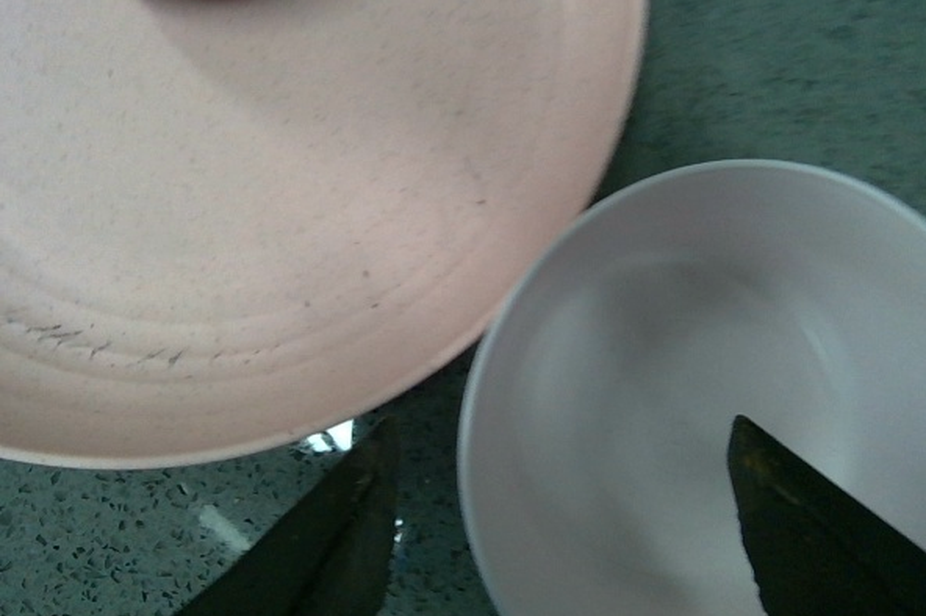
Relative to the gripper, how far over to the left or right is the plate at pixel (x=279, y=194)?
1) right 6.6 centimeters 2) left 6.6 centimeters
2

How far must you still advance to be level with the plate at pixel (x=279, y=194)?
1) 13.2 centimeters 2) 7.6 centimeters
2

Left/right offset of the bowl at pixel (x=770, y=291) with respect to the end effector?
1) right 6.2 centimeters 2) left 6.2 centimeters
1

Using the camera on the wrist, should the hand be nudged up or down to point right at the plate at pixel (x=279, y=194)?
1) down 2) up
2

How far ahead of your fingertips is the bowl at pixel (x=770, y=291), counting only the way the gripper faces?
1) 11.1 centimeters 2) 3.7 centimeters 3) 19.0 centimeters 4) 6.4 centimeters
4

